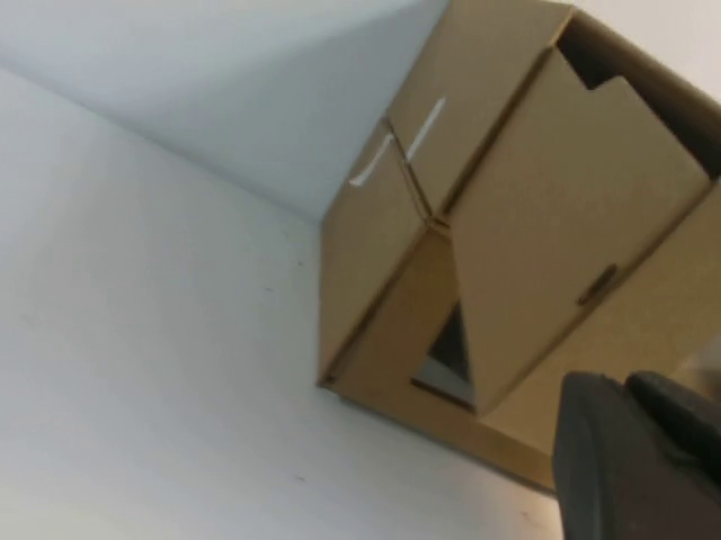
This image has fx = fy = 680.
depth of the spot at <190, 43>: 21.0 inches
depth of the spot at <694, 460>: 3.5 inches
distance between the spot at <229, 333> and the spot at <77, 488>: 6.1 inches
the spot at <60, 230> distance to camera: 16.0 inches
